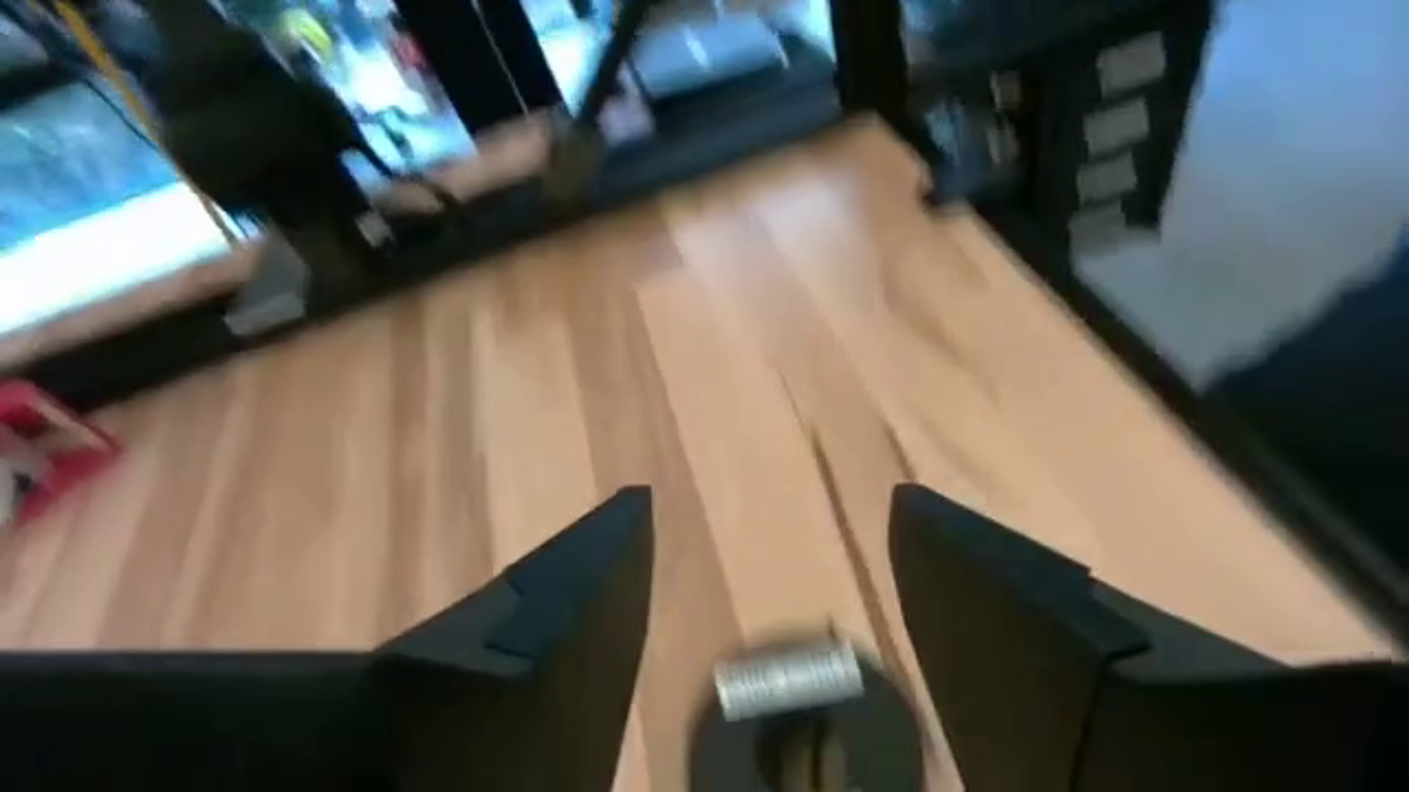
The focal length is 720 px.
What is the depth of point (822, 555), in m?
0.28
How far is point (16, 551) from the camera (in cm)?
41.1
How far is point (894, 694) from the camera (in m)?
0.23
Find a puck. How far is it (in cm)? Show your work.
Location: (804, 702)
Edges: (698, 715), (914, 715)
Size in pixels = 914 - 698 = 216 px
Physical size ~ 7.3 cm
Depth = focal length * physical size / size in pixels = 720 * 7.3 / 216 = 24.3 cm
